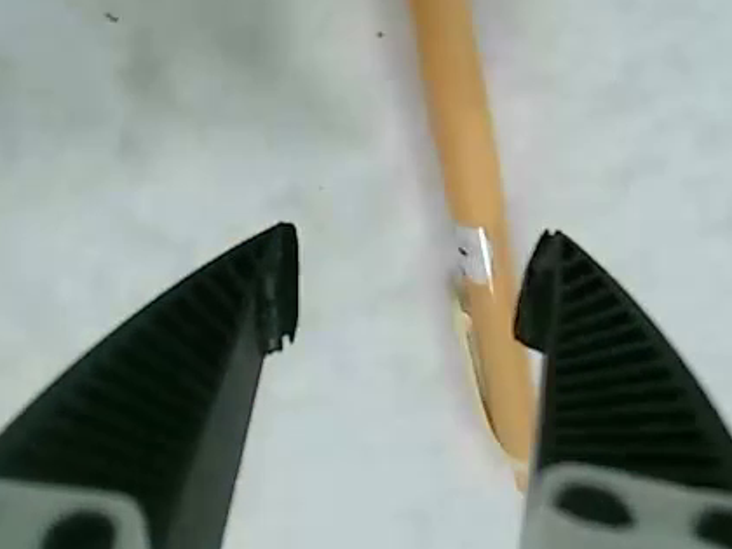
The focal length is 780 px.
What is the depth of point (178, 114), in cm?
16.1
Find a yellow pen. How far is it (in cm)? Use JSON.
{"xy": [447, 79], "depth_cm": 16.0}
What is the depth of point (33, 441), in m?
0.088
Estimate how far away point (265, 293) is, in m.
0.122
